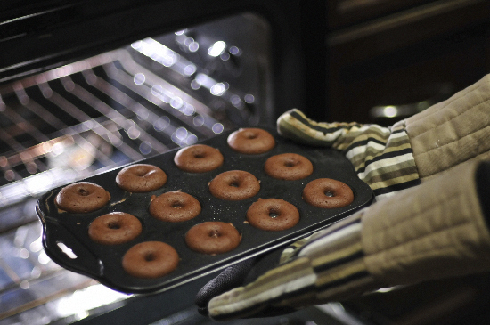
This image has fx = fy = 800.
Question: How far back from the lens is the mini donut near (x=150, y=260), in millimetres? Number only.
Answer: 771

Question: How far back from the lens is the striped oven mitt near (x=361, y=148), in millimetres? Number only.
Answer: 899

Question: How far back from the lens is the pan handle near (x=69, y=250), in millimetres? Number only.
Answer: 787

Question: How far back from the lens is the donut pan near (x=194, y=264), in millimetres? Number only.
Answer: 773

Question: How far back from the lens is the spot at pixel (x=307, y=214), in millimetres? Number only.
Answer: 833

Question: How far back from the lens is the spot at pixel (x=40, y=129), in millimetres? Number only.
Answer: 1187

